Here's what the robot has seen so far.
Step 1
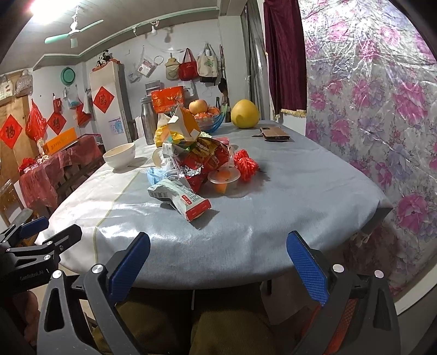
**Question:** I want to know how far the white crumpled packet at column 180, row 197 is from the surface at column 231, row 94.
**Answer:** around 243.9 centimeters

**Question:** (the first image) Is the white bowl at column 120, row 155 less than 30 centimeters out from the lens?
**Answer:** no

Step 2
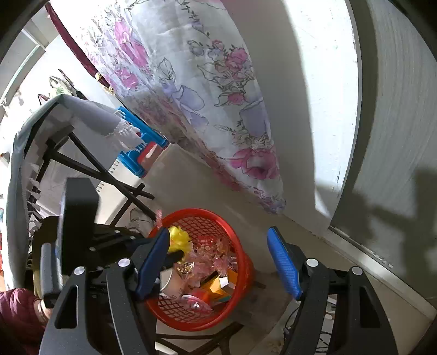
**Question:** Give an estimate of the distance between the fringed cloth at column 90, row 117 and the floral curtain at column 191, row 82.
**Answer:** around 19.8 centimeters

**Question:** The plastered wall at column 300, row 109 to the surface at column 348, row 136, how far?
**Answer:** around 6.7 centimeters

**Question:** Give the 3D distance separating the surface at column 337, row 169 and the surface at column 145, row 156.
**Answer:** around 130.8 centimeters

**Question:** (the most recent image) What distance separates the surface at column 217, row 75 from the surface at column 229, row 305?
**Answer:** around 25.6 centimeters

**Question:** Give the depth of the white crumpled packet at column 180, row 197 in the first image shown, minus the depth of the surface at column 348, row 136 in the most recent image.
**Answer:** 8.5 centimeters

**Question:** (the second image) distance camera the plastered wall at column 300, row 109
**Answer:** around 17.5 centimeters

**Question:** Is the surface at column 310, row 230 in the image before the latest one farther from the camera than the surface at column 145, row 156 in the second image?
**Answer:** no

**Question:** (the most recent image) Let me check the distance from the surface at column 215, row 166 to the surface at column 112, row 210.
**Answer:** around 136.4 centimeters

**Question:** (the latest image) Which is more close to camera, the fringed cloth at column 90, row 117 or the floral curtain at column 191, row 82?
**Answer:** the floral curtain

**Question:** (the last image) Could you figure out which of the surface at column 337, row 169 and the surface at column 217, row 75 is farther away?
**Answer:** the surface at column 337, row 169

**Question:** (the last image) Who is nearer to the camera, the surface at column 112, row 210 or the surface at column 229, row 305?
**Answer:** the surface at column 229, row 305

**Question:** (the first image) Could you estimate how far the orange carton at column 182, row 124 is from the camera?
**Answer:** around 26.5 centimeters

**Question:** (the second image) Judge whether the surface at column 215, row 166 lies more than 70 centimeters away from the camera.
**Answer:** no

